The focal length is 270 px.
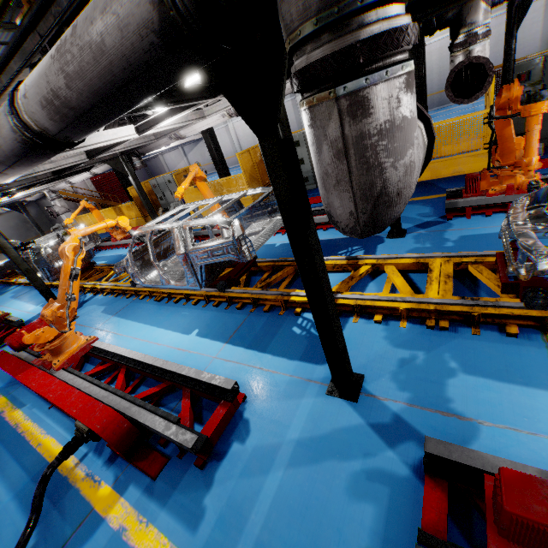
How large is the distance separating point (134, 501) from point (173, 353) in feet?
7.25

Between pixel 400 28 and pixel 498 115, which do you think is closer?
pixel 400 28

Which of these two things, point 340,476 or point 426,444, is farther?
point 340,476

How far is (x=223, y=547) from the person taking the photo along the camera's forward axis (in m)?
2.30

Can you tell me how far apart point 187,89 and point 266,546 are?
498 centimetres

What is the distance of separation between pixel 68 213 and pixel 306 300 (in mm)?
22011

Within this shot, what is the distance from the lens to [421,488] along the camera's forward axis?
7.30 feet

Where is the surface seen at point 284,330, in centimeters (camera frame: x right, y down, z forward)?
(17, 90, 441)

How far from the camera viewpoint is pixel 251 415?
3281 mm

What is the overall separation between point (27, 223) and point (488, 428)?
28.0 m

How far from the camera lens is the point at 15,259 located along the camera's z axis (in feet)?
21.3

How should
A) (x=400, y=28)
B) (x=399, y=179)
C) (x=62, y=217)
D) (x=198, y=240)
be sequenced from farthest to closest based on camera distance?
(x=62, y=217)
(x=198, y=240)
(x=399, y=179)
(x=400, y=28)

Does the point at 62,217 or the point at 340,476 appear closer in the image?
the point at 340,476

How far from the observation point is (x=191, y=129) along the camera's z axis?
712 centimetres

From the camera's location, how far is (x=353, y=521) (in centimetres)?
219

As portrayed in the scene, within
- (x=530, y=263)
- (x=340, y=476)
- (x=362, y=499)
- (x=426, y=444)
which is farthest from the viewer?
(x=530, y=263)

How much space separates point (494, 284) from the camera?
362 centimetres

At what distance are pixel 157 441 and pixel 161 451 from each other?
4.8 inches

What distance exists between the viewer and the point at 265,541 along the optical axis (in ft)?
7.38

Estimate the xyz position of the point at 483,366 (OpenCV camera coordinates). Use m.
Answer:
(2.23, 0.99, 2.91)

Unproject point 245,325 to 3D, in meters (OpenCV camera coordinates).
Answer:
(-0.51, 0.92, 4.84)

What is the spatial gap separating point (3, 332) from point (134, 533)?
8330 millimetres

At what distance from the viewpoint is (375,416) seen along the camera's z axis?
2824 millimetres
